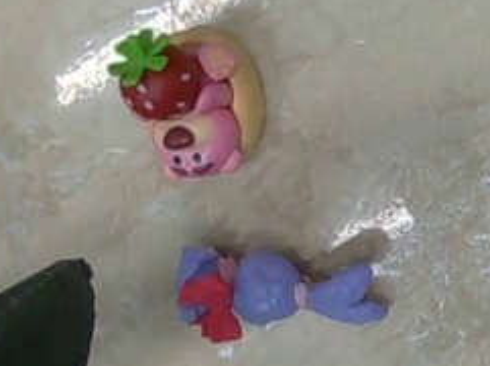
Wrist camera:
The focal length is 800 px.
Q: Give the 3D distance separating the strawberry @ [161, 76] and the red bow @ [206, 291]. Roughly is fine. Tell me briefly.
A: It's about 10 centimeters.
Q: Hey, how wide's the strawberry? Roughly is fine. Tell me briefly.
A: That'd be about 3 centimeters.
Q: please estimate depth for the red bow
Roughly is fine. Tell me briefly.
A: 34 centimeters.
